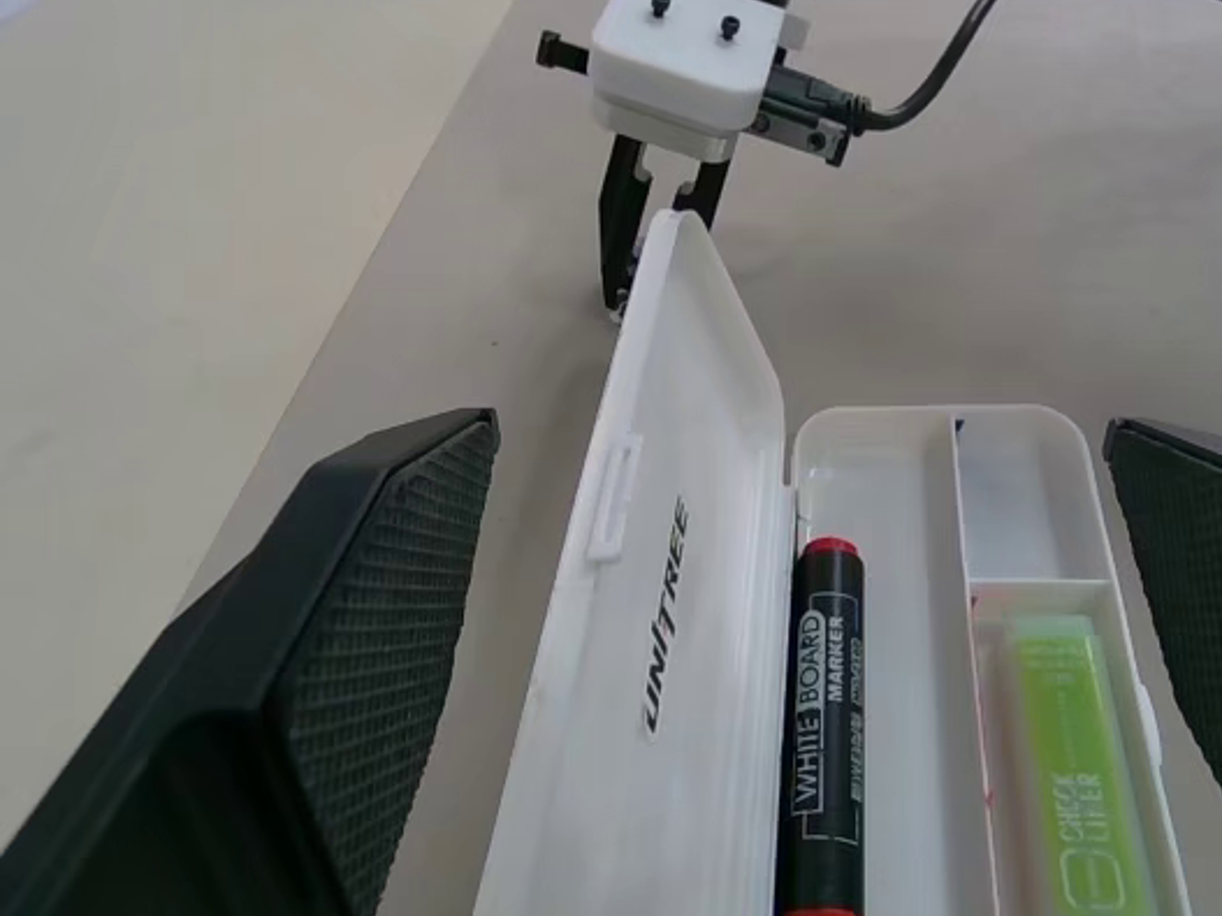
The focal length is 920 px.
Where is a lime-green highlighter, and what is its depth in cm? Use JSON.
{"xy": [1090, 861], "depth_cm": 18.5}
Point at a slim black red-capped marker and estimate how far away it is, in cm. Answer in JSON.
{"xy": [822, 815], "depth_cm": 19.6}
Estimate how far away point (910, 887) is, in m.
0.198
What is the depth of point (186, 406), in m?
0.334
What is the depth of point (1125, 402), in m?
0.279
